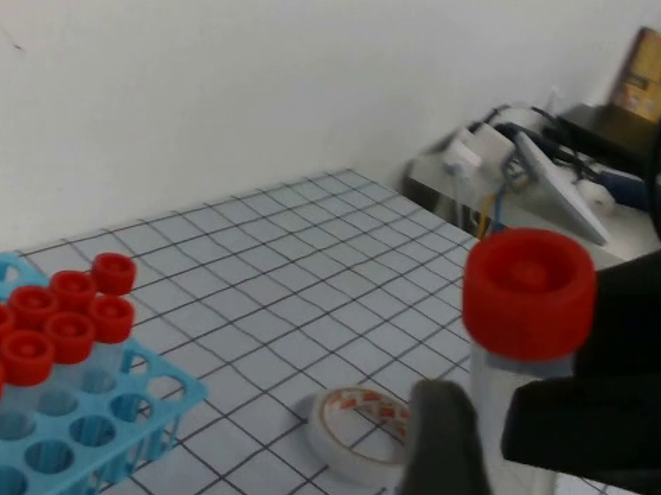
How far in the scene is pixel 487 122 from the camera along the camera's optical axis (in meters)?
1.332

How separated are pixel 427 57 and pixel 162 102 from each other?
45.2 cm

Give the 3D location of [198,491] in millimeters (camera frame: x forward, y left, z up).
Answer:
(501, 77, -143)

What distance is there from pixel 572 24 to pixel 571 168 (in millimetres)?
258

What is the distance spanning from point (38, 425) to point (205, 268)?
29.4 centimetres

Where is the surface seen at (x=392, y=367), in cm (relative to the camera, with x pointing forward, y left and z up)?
(68.2, -4.9, -9.6)

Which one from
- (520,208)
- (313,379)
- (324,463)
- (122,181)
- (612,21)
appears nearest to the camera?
(324,463)

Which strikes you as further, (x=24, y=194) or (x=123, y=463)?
(x=24, y=194)

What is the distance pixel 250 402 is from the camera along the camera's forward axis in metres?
0.586

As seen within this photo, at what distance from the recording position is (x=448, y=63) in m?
1.132

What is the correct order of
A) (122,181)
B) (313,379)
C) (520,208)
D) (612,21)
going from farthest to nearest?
(612,21) > (520,208) > (122,181) > (313,379)

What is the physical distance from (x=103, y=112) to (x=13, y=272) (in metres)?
0.154

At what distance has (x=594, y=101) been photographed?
171.4 centimetres

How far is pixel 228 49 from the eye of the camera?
30.04 inches

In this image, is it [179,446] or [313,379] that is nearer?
[179,446]

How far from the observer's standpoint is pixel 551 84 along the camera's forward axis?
1.486 meters

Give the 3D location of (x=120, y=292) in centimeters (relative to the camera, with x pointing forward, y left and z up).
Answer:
(51.8, 12.9, -2.7)

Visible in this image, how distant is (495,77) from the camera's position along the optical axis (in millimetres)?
1279

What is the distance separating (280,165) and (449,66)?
1.109ft

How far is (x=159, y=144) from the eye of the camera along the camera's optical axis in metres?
0.753

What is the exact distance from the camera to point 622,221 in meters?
1.192

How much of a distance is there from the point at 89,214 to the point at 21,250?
0.222ft
